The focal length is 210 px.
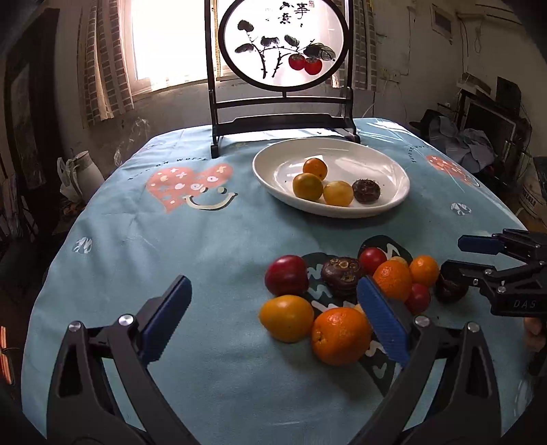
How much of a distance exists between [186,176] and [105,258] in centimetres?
20.2

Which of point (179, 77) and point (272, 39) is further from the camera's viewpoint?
point (179, 77)

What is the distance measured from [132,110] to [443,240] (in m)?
1.268

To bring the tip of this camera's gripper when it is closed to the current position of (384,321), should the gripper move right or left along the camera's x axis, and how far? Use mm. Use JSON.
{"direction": "right", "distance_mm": 50}

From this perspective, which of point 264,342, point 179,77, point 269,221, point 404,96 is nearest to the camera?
point 264,342

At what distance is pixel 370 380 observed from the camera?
0.114m

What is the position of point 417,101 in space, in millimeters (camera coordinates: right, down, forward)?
(979, -787, 1022)

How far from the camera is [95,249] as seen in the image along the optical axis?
20.5cm

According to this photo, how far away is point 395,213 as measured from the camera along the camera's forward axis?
10.48 inches

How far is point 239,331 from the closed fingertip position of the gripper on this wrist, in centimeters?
7.1

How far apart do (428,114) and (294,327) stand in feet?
4.518

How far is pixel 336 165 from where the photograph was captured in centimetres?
37.5

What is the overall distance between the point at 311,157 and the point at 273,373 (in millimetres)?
371

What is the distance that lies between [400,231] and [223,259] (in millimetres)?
221

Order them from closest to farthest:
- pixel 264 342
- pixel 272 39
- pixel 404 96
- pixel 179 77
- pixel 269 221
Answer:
pixel 264 342 < pixel 269 221 < pixel 272 39 < pixel 179 77 < pixel 404 96

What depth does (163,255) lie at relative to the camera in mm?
213

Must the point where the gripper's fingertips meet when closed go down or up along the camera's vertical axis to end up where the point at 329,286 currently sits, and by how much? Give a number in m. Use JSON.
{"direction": "down", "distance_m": 0.027}

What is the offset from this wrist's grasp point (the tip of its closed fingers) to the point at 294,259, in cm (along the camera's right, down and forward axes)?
(1.8, 0.2, 4.7)

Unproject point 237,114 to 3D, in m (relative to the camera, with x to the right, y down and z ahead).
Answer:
(-0.190, -0.542, 1.011)

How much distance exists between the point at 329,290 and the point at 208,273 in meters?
0.121

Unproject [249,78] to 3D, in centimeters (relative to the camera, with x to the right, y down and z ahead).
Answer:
(-5.7, -32.7, 41.8)

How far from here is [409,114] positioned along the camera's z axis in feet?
3.540

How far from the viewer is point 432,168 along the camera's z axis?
14.27 inches

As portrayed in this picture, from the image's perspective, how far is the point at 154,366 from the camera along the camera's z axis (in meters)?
0.121

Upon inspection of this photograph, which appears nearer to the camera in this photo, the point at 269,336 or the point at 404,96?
the point at 269,336

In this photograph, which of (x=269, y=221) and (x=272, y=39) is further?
(x=272, y=39)

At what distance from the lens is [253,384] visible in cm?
11.9
